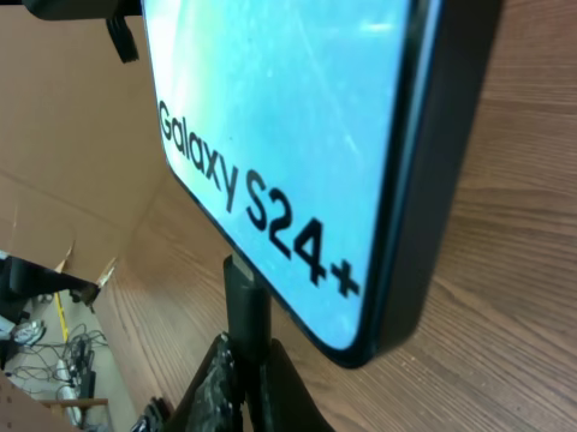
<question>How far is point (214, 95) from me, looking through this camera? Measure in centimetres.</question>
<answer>6.1 centimetres.</answer>
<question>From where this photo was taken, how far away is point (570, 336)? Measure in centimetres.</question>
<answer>32.8 centimetres.</answer>
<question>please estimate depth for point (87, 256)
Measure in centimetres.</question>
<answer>88.3 centimetres.</answer>
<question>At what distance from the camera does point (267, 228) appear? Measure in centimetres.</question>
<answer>5.5 centimetres.</answer>
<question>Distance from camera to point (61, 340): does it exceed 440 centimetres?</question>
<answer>Nope.</answer>
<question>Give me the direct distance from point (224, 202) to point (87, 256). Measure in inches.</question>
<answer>37.1 inches.</answer>
